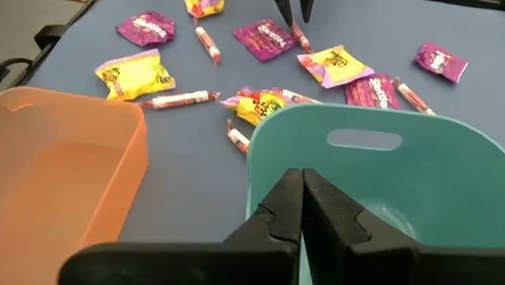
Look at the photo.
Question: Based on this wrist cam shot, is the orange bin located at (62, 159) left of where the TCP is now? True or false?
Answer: True.

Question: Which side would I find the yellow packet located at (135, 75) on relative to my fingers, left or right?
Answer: Left.

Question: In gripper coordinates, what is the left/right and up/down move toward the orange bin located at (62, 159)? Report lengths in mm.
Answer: 222 mm to the left, then 78 mm down.

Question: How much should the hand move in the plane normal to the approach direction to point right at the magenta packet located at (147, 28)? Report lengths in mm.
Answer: 195 mm to the left, then 36 mm up.

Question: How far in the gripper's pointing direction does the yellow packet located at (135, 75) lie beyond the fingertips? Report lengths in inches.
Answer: 10.0 in.

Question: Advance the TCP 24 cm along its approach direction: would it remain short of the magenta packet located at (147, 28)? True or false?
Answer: True.

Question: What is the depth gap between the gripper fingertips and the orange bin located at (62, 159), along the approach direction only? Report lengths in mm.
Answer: 169 mm.

